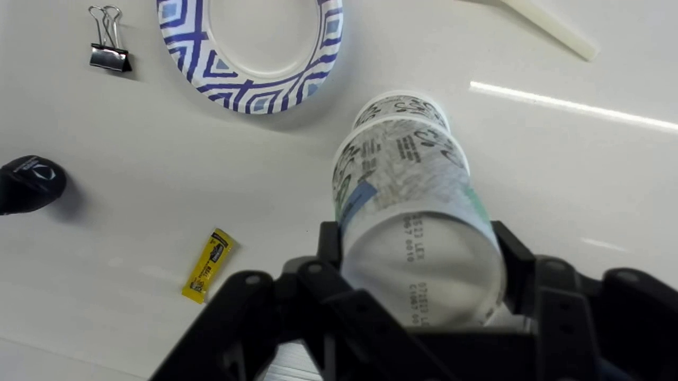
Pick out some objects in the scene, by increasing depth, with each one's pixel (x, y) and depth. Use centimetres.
1. white plastic utensil: [559, 33], 29.9 cm
2. blue patterned paper plate: [184, 24], 32.4 cm
3. black binder clip: [108, 54], 36.2 cm
4. black rounded object: [29, 183], 39.5 cm
5. yellow packet: [219, 243], 43.0 cm

